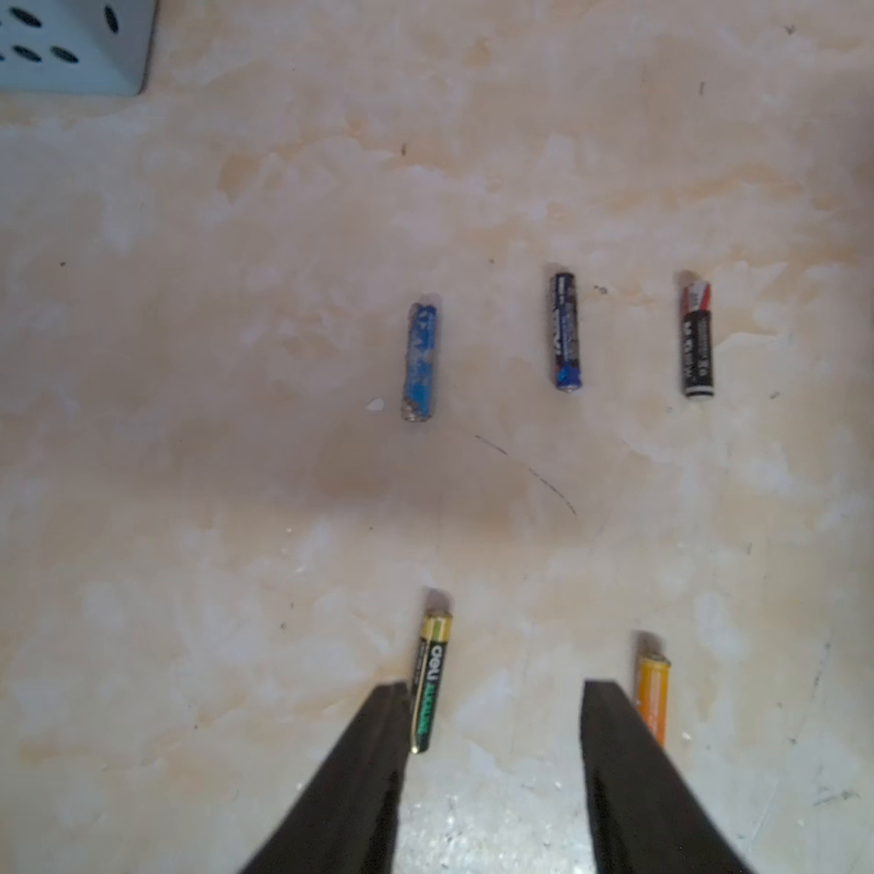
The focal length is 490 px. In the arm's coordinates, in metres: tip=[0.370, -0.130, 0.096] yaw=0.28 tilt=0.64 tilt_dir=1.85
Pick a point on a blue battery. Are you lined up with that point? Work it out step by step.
Blue battery: at (423, 323)
Spot straight below the gripper: (490, 620)
Offset right in the image ≈ -0.026 m
Offset up in the image ≈ 0.104 m
Image right, in the arm's axes = (cos(yaw), sin(yaw)) = (cos(0.28), sin(0.28)) = (0.961, 0.276)
Image up, in the arm's axes = (-sin(yaw), cos(yaw)) = (-0.276, 0.961)
Move = offset right × image right + offset up × image up = -0.026 × (0.961, 0.276) + 0.104 × (-0.276, 0.961) = (-0.054, 0.093) m
Target = tip + move = (0.370, -0.130) + (-0.054, 0.093) = (0.316, -0.037) m
Length of the move = √((-0.054)² + 0.093²) = 0.108 m
Lined up (within 0.02 m)? 0.108 ≥ 0.02, so no
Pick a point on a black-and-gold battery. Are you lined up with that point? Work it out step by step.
Black-and-gold battery: at (438, 620)
Spot straight below the gripper: (490, 620)
Offset right in the image ≈ -0.019 m
Offset up in the image ≈ 0.000 m
Image right, in the arm's axes = (cos(yaw), sin(yaw)) = (cos(0.28), sin(0.28)) = (0.961, 0.276)
Image up, in the arm's axes = (-sin(yaw), cos(yaw)) = (-0.276, 0.961)
Move = offset right × image right + offset up × image up = -0.019 × (0.961, 0.276) + 0.000 × (-0.276, 0.961) = (-0.018, -0.005) m
Target = tip + move = (0.370, -0.130) + (-0.018, -0.005) = (0.352, -0.135) m
Length of the move = √((-0.018)² + (-0.005)²) = 0.019 m
Lined up (within 0.02 m)? 0.019 < 0.02, so yes
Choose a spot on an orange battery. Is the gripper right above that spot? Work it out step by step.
Orange battery: at (652, 684)
Spot straight below the gripper: (490, 620)
Offset right in the image ≈ 0.056 m
Offset up in the image ≈ -0.019 m
Image right, in the arm's axes = (cos(yaw), sin(yaw)) = (cos(0.28), sin(0.28)) = (0.961, 0.276)
Image up, in the arm's axes = (-sin(yaw), cos(yaw)) = (-0.276, 0.961)
Move = offset right × image right + offset up × image up = 0.056 × (0.961, 0.276) + (-0.019) × (-0.276, 0.961) = (0.059, -0.003) m
Target = tip + move = (0.370, -0.130) + (0.059, -0.003) = (0.429, -0.133) m
Length of the move = √(0.059² + (-0.003)²) = 0.059 m
Lined up (within 0.02 m)? 0.059 ≥ 0.02, so no
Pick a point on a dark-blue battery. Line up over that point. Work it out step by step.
Dark-blue battery: at (564, 283)
Spot straight below the gripper: (490, 620)
Offset right in the image ≈ 0.029 m
Offset up in the image ≈ 0.119 m
Image right, in the arm's axes = (cos(yaw), sin(yaw)) = (cos(0.28), sin(0.28)) = (0.961, 0.276)
Image up, in the arm's axes = (-sin(yaw), cos(yaw)) = (-0.276, 0.961)
Move = offset right × image right + offset up × image up = 0.029 × (0.961, 0.276) + 0.119 × (-0.276, 0.961) = (-0.005, 0.122) m
Target = tip + move = (0.370, -0.130) + (-0.005, 0.122) = (0.365, -0.008) m
Length of the move = √((-0.005)² + 0.122²) = 0.122 m
Lined up before moving (within 0.02 m)? 0.122 ≥ 0.02, so no
